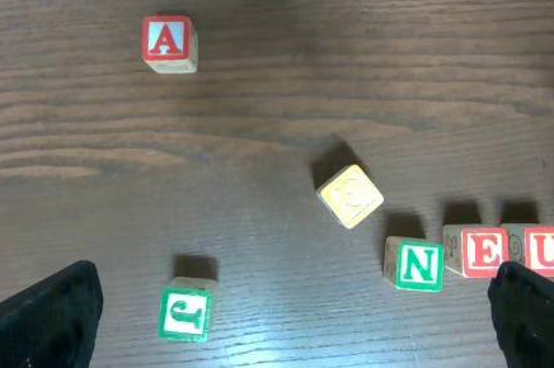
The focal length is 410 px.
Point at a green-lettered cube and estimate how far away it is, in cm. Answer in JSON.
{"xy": [186, 308], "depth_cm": 24.7}
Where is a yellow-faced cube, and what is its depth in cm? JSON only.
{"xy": [350, 196], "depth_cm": 26.0}
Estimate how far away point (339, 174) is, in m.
0.263
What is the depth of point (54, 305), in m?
0.079
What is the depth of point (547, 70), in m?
0.308
